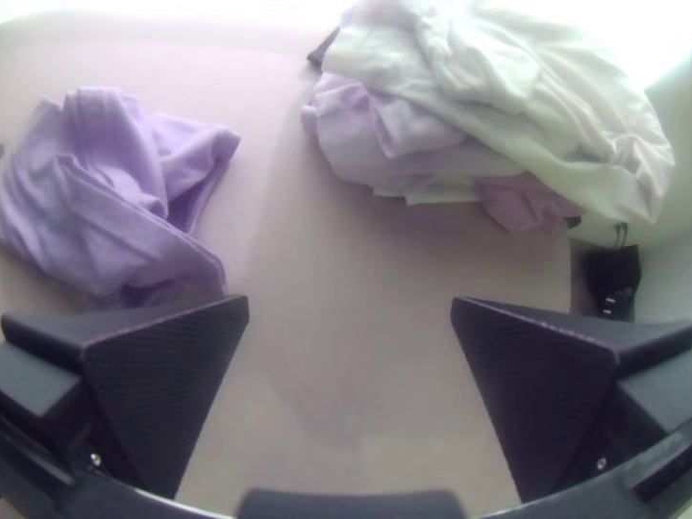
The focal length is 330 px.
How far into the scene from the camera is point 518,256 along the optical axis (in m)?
0.302

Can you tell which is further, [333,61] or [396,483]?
[396,483]

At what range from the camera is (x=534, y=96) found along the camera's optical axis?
18.9cm

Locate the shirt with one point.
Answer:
(96, 206)

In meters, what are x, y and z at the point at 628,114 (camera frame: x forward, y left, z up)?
(0.204, -0.269, 0.127)

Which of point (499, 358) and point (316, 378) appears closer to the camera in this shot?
point (499, 358)

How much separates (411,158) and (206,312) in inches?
7.76

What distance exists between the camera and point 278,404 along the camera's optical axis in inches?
9.59

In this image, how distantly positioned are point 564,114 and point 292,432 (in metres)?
0.329

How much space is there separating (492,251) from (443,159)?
11.8 cm

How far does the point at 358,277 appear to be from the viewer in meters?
0.275

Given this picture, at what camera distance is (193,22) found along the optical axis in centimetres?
31.6

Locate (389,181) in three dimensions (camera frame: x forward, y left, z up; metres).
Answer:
(0.265, -0.036, 0.064)

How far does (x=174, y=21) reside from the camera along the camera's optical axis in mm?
314

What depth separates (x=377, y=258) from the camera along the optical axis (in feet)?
0.923

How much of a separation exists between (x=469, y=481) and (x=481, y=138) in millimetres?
301

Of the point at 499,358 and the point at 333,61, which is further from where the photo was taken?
the point at 333,61

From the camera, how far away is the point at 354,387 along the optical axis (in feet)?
0.836
